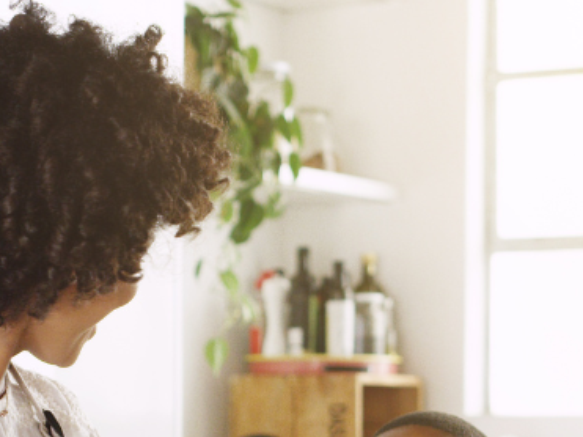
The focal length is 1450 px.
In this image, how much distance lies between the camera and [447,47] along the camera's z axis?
148 inches

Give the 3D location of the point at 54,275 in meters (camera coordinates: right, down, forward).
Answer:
(-0.19, 0.05, 1.20)

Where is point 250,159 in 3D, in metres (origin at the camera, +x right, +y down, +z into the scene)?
(-0.09, -0.13, 3.35)

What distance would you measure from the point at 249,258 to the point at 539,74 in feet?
2.94

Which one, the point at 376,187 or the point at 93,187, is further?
the point at 376,187

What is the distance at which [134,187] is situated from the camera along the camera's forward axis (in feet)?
4.03

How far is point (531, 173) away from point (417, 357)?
1.85 ft

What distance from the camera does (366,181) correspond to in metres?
3.69

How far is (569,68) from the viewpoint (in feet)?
12.3

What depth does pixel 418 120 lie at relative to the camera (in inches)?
149

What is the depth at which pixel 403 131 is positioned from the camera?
3.81 meters

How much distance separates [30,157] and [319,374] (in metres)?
2.39

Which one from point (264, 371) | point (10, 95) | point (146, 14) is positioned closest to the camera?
point (10, 95)

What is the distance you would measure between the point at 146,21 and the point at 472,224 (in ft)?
4.18

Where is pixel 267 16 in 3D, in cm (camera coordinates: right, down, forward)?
(-6, -54, 397)

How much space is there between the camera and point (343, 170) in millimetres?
3867

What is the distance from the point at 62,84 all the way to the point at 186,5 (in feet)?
7.67

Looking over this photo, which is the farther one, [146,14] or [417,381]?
[417,381]

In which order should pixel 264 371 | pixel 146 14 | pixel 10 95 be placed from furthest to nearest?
pixel 264 371
pixel 146 14
pixel 10 95

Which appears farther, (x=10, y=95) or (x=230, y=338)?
(x=230, y=338)

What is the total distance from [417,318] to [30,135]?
2.65 m

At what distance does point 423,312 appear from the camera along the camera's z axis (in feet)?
12.2

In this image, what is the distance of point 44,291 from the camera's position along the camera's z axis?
1.20 metres
